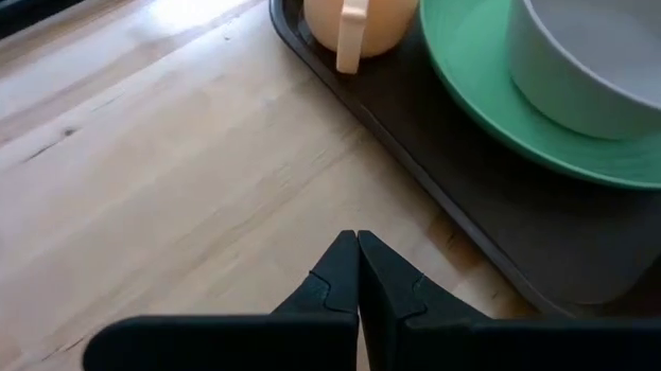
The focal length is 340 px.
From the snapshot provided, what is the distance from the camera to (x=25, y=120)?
0.241m

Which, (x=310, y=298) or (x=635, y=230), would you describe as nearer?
(x=310, y=298)

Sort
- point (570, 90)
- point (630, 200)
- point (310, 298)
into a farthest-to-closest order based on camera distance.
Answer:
point (630, 200) → point (570, 90) → point (310, 298)

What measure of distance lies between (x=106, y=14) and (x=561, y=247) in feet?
1.273

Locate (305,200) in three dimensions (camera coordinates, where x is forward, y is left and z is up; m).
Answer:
(0.228, 0.017, -0.010)

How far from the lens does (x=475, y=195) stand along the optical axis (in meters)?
0.232

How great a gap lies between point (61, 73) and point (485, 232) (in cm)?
32.8

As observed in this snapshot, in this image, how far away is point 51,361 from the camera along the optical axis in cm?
18.4

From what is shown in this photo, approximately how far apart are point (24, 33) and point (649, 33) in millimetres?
491

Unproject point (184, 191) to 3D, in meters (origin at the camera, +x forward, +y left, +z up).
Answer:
(0.227, 0.097, -0.004)

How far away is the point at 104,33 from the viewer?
0.276 m

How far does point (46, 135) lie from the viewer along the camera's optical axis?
23.8 cm

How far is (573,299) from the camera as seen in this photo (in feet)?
0.683

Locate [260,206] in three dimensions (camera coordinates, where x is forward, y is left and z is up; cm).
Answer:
(22.5, 4.6, -1.4)

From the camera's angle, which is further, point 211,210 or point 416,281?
point 211,210

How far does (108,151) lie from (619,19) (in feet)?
1.316

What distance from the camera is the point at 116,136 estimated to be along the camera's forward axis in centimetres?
24.0

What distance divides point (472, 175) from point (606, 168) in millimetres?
92

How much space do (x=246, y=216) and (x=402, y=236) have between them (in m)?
0.102

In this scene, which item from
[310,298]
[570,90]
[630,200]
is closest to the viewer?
[310,298]

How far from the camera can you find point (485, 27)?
0.941 feet

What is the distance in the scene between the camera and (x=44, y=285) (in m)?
0.199

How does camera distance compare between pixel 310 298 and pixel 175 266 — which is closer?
pixel 310 298
